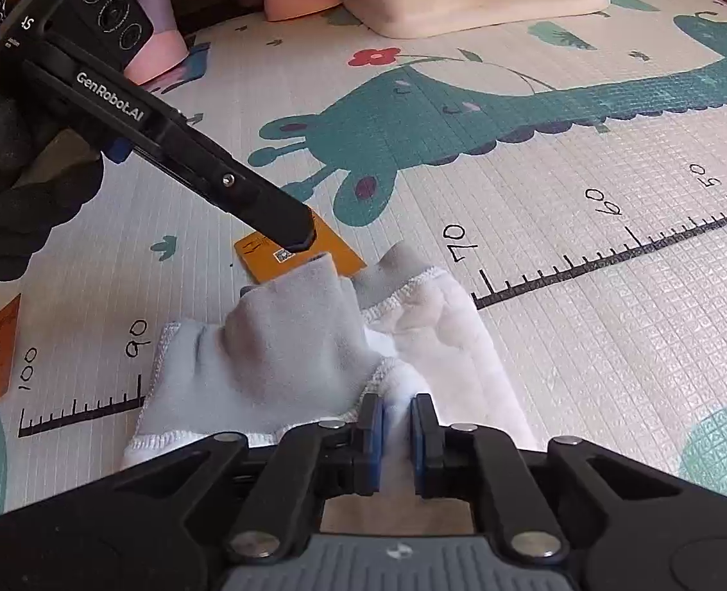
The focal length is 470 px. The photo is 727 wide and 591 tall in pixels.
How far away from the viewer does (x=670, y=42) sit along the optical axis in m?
0.451

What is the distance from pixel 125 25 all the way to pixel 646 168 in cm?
36.0

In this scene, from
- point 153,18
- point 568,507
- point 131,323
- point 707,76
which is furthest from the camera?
point 153,18

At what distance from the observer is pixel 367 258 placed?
0.930ft

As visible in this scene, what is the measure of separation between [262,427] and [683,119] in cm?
41.5

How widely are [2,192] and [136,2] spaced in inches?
5.01

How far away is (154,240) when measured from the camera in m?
0.335

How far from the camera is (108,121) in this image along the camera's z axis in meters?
0.151

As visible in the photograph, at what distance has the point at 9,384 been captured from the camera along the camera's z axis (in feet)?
0.886

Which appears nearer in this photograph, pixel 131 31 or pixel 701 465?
pixel 701 465

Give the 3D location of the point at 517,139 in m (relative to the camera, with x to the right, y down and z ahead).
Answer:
(0.117, -0.120, 0.340)

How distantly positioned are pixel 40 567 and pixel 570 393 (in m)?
0.215

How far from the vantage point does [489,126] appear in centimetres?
35.8

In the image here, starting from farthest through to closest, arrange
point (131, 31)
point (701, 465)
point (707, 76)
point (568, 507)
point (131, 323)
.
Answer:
point (707, 76), point (131, 323), point (131, 31), point (701, 465), point (568, 507)

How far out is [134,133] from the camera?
15.4 centimetres

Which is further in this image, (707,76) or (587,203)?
(707,76)

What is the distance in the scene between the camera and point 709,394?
0.188 metres

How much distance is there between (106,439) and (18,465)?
0.250 feet

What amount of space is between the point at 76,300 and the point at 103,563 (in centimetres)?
32.1

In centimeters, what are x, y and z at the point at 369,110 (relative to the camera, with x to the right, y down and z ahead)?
(0.4, -16.4, 40.3)

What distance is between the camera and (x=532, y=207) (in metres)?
0.290

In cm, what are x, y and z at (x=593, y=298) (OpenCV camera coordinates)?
(12.4, 0.2, 23.8)

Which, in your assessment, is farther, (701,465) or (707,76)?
(707,76)
